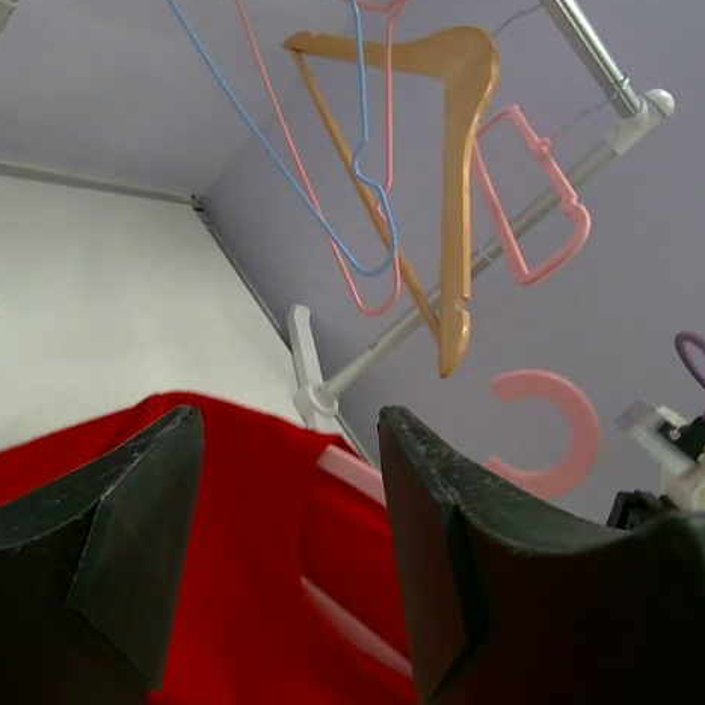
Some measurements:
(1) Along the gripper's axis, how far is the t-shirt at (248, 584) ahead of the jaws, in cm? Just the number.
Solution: 5.0
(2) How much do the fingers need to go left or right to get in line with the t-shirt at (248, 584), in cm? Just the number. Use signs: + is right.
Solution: -3.8
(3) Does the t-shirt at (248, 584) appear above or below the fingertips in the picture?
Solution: below
